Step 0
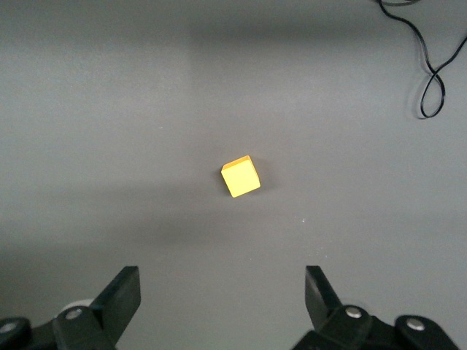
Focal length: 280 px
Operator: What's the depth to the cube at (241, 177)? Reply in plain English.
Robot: About 461 mm from the camera.
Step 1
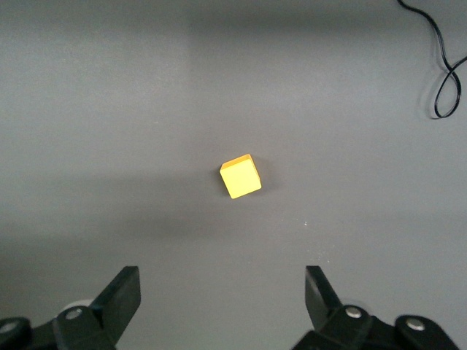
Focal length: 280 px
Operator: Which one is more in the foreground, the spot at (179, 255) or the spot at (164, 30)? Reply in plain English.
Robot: Pretty sure it's the spot at (164, 30).
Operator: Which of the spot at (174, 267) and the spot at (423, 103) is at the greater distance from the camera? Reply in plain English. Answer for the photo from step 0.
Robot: The spot at (174, 267) is further away.
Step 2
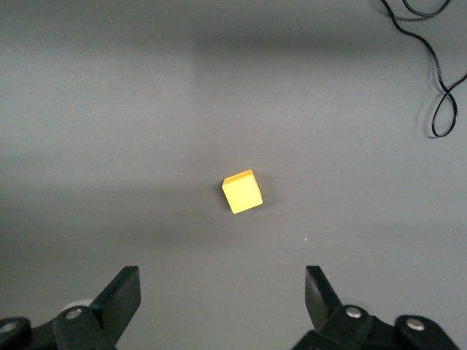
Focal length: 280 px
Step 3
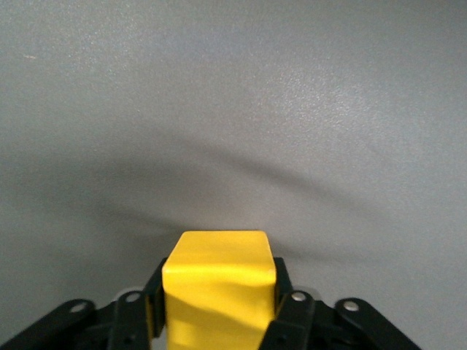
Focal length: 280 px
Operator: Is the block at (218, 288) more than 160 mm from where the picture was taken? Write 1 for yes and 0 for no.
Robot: 0
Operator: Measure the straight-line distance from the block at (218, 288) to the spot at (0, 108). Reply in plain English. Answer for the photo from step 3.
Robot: Just about 158 mm.
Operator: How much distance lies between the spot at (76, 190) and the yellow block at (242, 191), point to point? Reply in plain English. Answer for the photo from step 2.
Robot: It's about 300 mm.
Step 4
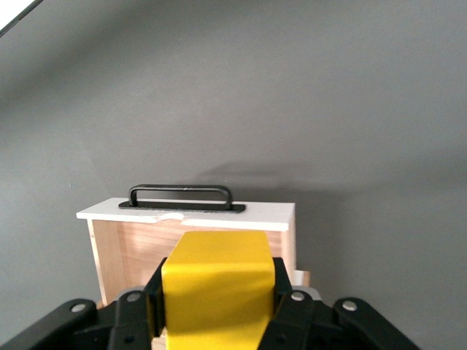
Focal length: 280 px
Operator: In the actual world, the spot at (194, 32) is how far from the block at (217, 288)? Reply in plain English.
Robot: ~454 mm
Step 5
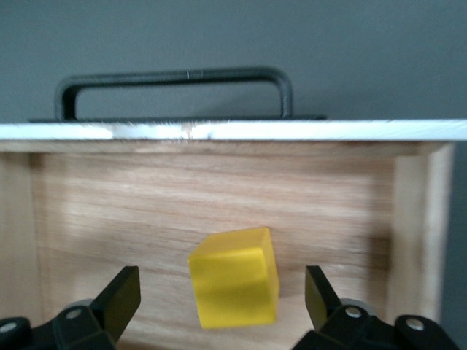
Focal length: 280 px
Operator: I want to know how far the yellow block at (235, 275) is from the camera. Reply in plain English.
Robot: 154 mm.
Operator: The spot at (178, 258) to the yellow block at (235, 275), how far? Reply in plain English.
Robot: Best guess: 82 mm.
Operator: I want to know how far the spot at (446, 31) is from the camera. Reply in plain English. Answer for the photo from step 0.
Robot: Somewhere near 452 mm.
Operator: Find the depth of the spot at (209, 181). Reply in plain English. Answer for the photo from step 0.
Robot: Maybe 517 mm.
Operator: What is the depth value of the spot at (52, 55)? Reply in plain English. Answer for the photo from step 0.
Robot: 474 mm from the camera.
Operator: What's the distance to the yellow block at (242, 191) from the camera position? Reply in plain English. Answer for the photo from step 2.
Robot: 438 mm or so.
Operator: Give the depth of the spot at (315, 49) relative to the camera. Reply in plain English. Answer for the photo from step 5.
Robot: 288 mm, roughly.
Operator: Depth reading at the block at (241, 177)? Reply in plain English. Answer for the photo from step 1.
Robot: About 431 mm from the camera.
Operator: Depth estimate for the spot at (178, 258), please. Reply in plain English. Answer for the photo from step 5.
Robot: Estimated at 221 mm.
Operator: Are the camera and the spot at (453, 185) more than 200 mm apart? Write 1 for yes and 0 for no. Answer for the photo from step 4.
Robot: 1
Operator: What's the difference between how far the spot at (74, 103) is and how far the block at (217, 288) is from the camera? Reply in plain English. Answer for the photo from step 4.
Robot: It's 453 mm deeper.
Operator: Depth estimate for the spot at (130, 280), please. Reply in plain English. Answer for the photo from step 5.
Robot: The camera is 139 mm from the spot at (130, 280).
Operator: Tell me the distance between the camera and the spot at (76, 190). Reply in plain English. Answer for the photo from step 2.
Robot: Looks like 498 mm.
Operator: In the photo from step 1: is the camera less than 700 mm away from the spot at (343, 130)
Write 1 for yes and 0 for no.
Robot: 1
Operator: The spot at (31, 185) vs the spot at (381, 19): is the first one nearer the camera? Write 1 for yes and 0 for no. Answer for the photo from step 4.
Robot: 0
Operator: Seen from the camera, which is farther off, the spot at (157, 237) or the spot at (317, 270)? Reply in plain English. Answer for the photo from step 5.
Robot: The more distant is the spot at (157, 237).
